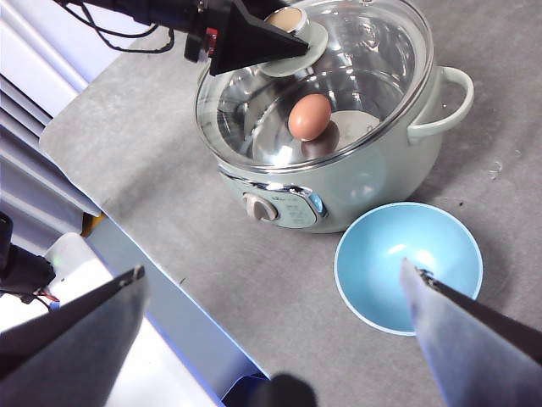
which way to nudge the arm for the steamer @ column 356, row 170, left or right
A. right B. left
A.
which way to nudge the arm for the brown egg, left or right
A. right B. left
A.
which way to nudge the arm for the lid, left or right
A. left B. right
B.
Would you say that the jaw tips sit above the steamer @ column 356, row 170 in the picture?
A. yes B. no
B.
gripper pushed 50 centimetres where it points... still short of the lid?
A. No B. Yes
A.
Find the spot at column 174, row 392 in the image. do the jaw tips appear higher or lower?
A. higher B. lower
A.
